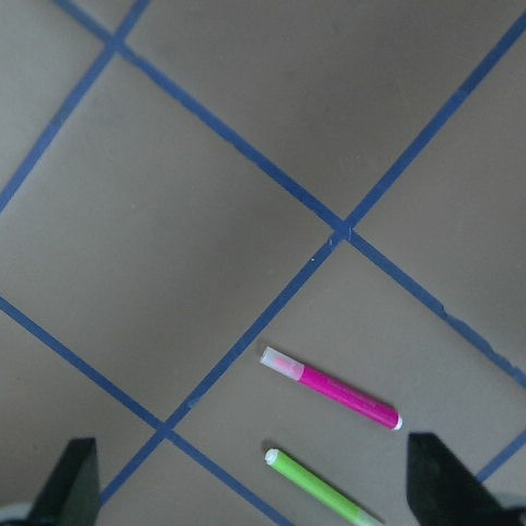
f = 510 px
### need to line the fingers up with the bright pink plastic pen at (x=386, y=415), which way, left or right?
right

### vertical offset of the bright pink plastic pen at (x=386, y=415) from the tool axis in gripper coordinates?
Down: 103 millimeters.

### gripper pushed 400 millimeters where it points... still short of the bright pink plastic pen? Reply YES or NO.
NO.

